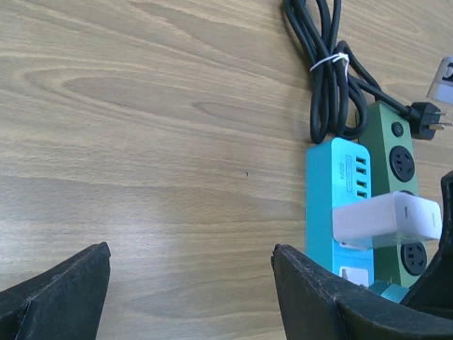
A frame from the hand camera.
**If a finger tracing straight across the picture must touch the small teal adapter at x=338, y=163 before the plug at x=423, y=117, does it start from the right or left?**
left

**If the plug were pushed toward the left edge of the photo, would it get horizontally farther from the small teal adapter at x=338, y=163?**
no

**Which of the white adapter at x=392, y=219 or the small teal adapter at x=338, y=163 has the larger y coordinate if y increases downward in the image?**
the white adapter

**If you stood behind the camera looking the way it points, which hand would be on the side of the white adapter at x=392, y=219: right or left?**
right

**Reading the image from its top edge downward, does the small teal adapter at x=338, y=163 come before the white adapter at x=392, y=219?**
yes

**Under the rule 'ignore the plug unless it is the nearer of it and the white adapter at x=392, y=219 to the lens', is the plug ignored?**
yes

